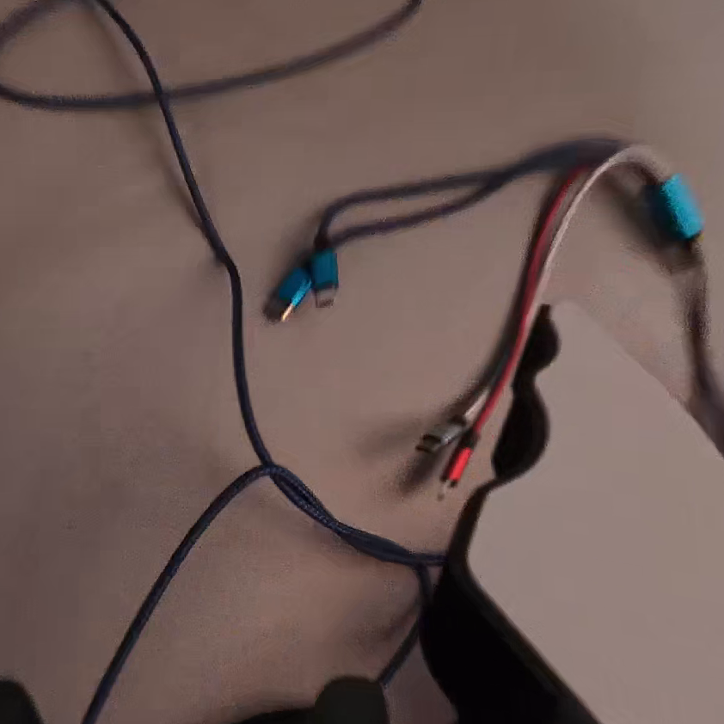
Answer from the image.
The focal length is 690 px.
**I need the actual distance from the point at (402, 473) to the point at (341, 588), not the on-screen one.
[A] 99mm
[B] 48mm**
B

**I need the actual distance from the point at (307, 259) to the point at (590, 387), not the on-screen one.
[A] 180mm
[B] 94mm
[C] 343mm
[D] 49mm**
A

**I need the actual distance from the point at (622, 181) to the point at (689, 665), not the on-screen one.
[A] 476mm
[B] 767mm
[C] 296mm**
C

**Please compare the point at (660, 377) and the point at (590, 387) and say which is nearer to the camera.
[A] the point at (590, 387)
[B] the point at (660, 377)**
A

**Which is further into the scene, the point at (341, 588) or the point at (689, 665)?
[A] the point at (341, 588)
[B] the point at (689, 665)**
A

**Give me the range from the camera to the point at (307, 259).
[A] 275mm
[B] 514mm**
A

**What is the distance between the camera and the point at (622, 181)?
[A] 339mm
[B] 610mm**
A

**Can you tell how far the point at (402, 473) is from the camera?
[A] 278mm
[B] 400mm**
A

